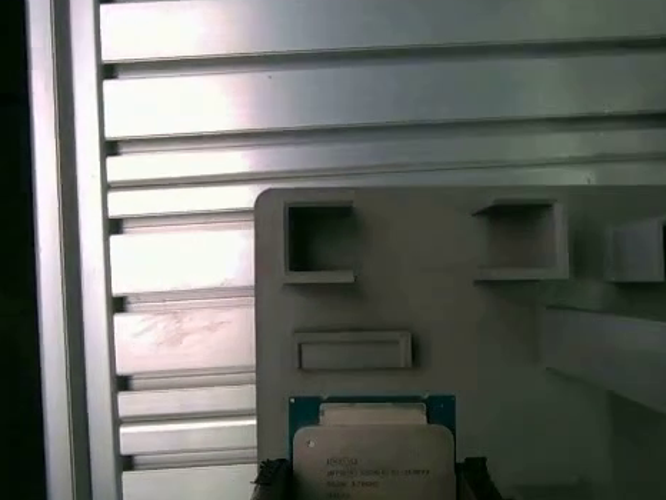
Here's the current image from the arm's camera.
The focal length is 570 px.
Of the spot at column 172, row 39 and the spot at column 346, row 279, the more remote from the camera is the spot at column 172, row 39.
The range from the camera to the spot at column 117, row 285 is 0.284 m.
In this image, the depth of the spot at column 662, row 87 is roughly 0.291 m.
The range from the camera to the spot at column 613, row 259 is 0.275 m.
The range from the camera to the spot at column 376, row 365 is 0.264 m.
